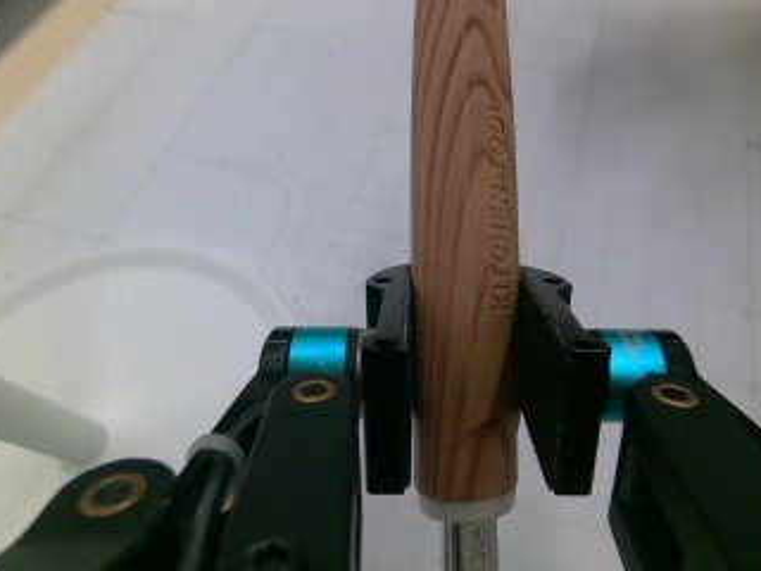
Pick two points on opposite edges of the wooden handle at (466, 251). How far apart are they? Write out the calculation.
True span ≈ 1.9 cm
Opposite edges: (414, 251), (517, 251)
Span in pixels = 517 − 414 = 103 px
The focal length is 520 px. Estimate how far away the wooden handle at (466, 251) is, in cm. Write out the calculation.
Distance = focal length × true span ÷ span in pixels = 520 × 1.9 ÷ 103 = 9.6 cm
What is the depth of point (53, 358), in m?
0.25
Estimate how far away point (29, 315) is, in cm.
26.0
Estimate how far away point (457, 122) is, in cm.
9.3
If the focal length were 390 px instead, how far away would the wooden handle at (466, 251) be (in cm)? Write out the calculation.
Distance = focal length × true span ÷ span in pixels = 390 × 1.9 ÷ 103 = 7.2 cm
